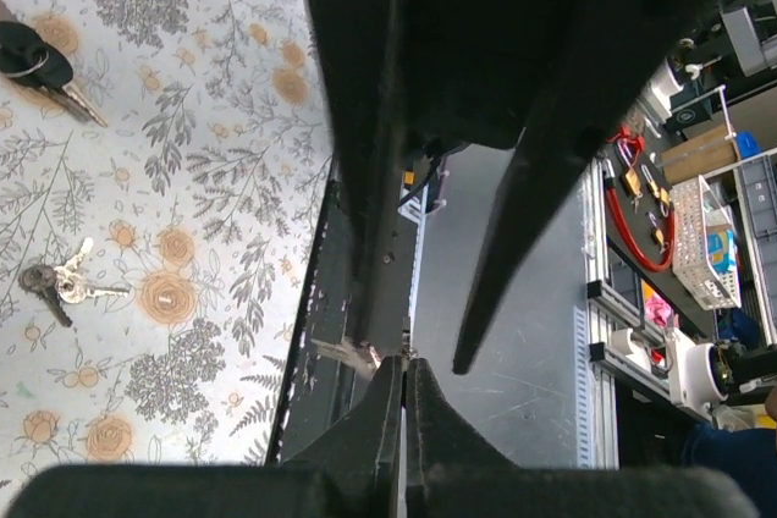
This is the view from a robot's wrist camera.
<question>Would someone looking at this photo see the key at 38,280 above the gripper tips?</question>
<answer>Yes.</answer>
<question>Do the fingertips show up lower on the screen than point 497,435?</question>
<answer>No.</answer>
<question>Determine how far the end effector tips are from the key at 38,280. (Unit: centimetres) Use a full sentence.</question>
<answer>The distance from the fingertips to the key at 38,280 is 30.1 centimetres.</answer>
